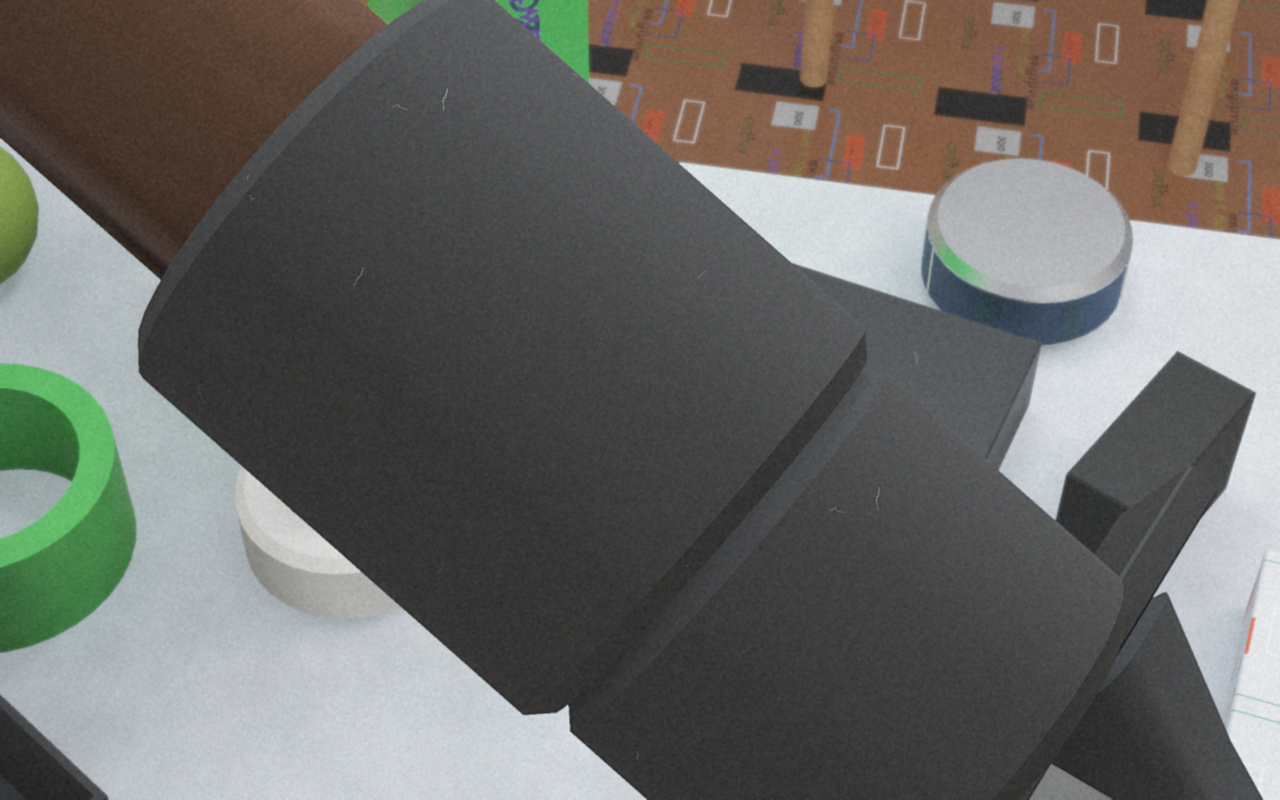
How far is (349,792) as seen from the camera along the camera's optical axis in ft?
2.495

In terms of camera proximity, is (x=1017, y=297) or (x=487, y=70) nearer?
(x=487, y=70)

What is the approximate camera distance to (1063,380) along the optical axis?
2.921 feet

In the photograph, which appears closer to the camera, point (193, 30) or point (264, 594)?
point (193, 30)

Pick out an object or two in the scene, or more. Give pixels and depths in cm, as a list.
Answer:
- can [1027, 250]: 89.1 cm

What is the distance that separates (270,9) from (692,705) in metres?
0.107

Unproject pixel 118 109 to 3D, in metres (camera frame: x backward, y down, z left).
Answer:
(-0.287, -0.038, 0.069)

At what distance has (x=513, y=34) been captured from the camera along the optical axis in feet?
0.968

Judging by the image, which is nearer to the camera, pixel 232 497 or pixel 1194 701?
pixel 1194 701

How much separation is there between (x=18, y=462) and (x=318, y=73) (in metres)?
0.604

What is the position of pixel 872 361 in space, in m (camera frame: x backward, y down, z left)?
(-0.846, -0.015, -0.090)

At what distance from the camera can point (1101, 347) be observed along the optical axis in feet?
2.961

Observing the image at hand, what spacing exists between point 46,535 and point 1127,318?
1.460 feet

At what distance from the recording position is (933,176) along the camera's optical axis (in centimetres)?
214.1

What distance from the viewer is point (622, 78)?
223.9 cm

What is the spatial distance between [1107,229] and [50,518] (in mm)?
435

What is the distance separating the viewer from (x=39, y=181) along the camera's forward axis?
0.969m

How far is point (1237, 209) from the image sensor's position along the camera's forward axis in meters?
2.110
